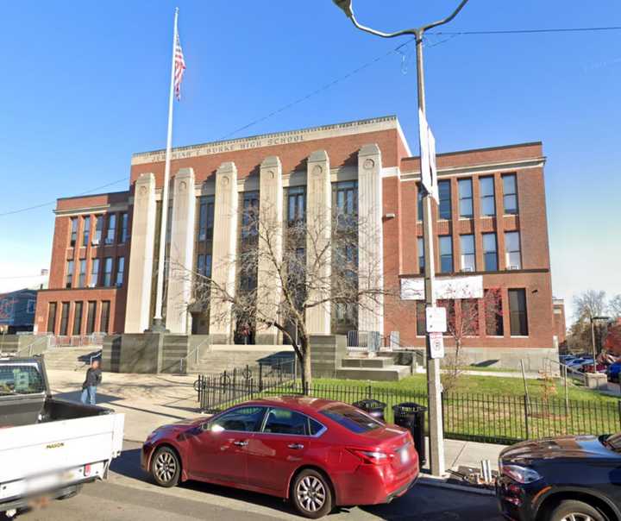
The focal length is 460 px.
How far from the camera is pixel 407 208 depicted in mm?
33250

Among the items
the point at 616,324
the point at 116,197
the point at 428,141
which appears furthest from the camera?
the point at 616,324

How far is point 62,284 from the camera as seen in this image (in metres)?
44.0

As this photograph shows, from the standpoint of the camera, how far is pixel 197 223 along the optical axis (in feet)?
125

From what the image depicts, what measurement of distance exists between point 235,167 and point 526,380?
26.3 metres

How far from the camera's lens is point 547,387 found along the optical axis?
14727mm

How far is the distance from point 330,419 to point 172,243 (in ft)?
108

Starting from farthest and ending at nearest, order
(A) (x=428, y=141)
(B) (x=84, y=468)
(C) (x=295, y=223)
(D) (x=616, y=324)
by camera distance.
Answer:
(D) (x=616, y=324)
(C) (x=295, y=223)
(A) (x=428, y=141)
(B) (x=84, y=468)

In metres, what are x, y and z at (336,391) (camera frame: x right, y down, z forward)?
(0.79, 3.94, 13.77)

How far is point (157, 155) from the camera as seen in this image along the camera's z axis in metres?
40.9

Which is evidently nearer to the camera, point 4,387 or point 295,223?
point 4,387

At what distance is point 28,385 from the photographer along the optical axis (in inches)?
292

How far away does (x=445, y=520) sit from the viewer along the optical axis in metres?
6.18

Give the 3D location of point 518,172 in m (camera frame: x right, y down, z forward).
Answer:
(14.25, -6.05, 31.20)

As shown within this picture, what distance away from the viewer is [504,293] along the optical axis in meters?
29.1

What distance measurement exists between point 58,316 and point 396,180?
1277 inches

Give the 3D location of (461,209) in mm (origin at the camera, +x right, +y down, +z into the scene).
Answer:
(10808, -3664, 32562)

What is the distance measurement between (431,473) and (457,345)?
10952 mm

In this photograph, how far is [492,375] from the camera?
22047 mm

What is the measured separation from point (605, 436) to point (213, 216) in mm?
34279

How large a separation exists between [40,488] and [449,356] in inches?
634

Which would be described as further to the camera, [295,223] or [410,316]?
[410,316]

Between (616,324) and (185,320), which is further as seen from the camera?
(616,324)
